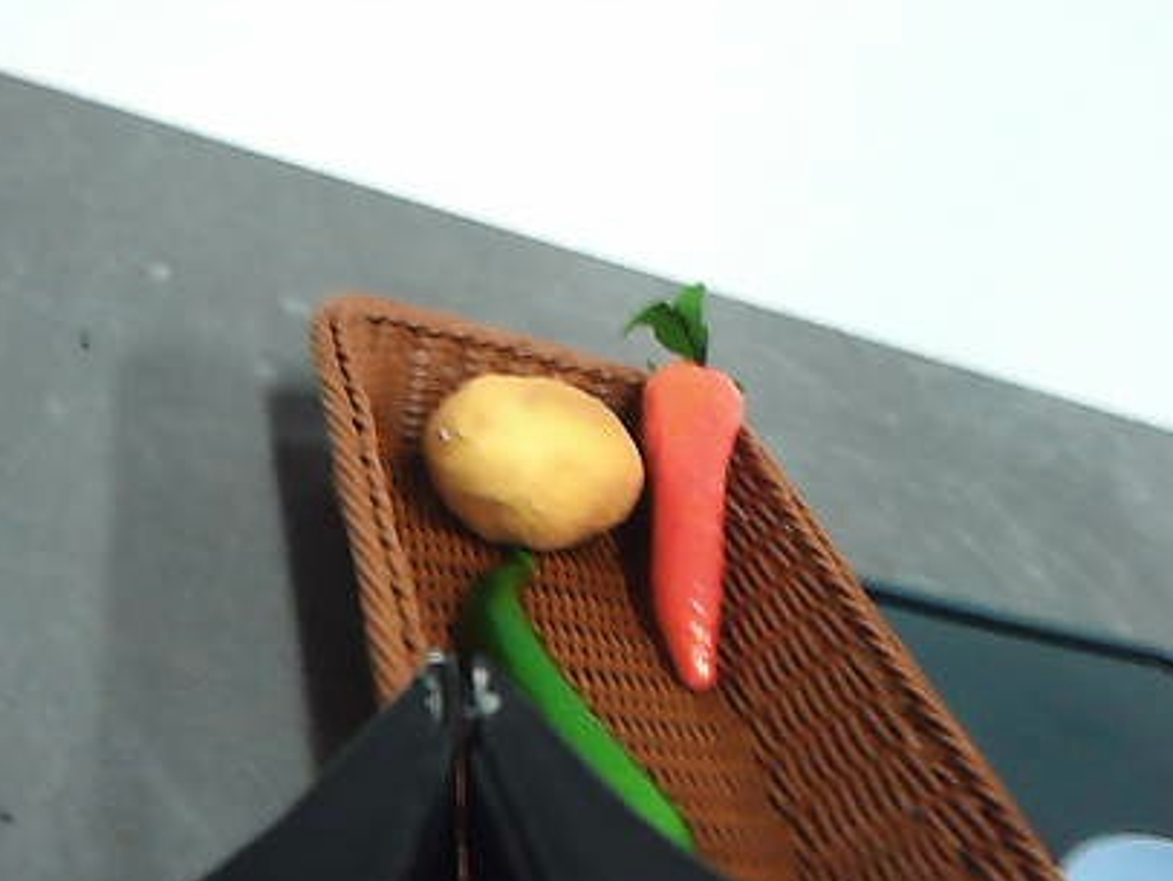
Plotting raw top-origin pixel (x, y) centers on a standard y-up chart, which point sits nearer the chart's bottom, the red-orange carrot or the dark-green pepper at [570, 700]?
the red-orange carrot
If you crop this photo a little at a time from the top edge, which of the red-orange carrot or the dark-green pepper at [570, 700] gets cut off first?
the red-orange carrot
